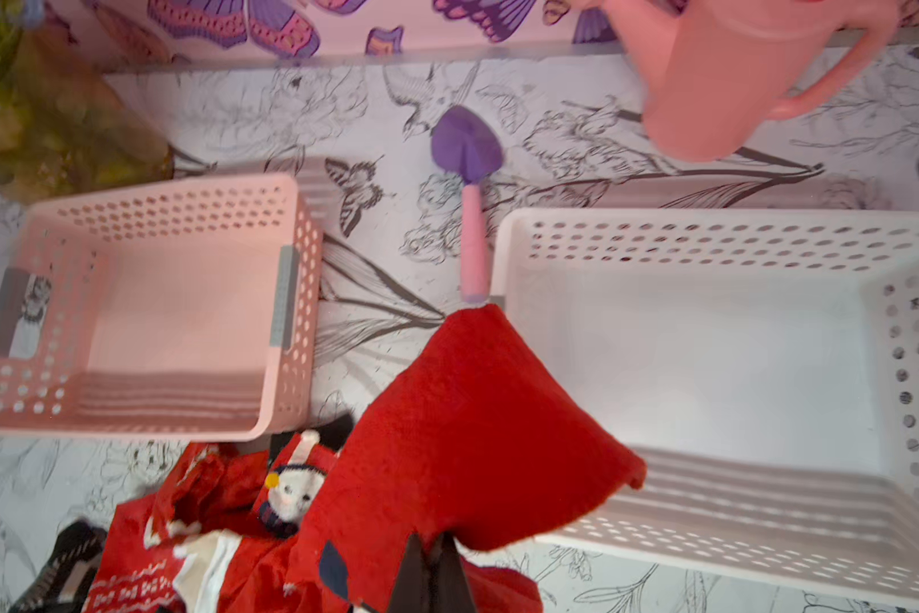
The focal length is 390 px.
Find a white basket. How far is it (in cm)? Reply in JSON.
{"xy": [748, 339], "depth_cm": 30.7}
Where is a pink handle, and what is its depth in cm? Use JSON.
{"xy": [474, 229], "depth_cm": 34.8}
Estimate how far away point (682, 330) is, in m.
0.32
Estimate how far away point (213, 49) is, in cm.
51.3
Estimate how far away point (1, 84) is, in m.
0.30
